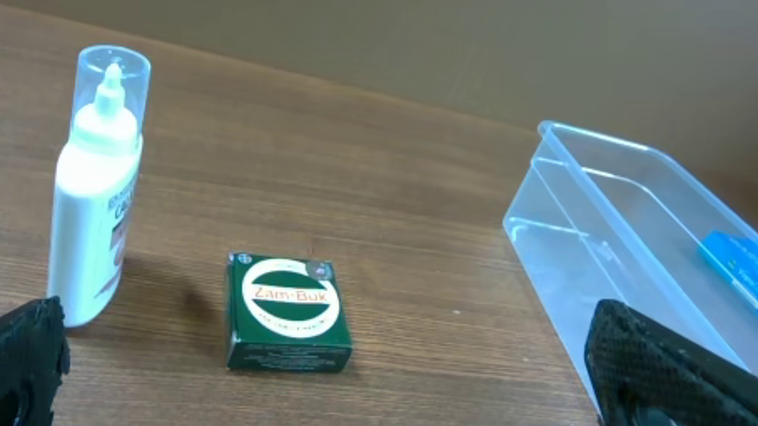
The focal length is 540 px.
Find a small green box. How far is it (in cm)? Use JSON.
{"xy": [289, 311], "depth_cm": 28.9}
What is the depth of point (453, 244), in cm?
43.3
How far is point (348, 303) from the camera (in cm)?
34.5
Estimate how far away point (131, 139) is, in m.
0.23
